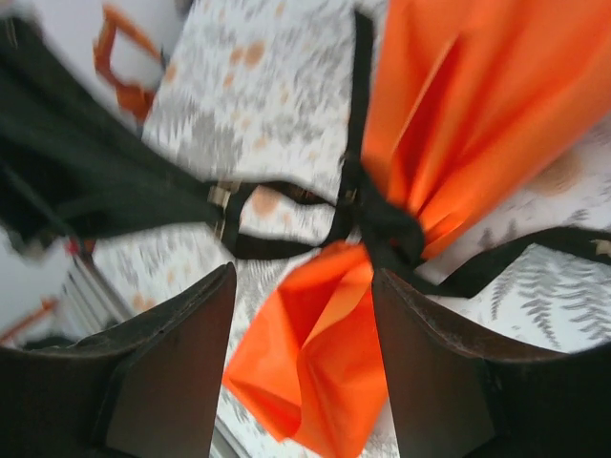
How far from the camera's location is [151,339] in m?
0.077

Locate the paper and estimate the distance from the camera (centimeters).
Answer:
[315, 372], 27.9 centimeters

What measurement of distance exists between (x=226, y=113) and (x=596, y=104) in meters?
0.440

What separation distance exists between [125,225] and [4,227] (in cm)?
5.4

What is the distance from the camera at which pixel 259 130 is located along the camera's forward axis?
48.9cm

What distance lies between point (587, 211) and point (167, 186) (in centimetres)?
27.7

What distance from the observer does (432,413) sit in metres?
0.078

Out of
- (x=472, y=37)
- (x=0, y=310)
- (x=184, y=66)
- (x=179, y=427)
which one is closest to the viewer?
(x=179, y=427)

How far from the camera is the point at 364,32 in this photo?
0.415 metres

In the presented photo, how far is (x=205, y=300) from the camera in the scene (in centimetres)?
10.7

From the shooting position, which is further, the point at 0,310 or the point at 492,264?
the point at 0,310

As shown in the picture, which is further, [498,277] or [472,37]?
[498,277]

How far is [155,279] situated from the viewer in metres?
0.567

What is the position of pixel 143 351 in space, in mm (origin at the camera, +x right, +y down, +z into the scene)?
(-30, 23, 68)

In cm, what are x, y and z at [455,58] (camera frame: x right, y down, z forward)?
(9.3, -10.5, 23.2)

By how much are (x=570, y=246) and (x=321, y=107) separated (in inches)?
11.18

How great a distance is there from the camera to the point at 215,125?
55.1 centimetres

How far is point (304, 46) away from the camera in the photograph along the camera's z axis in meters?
0.470
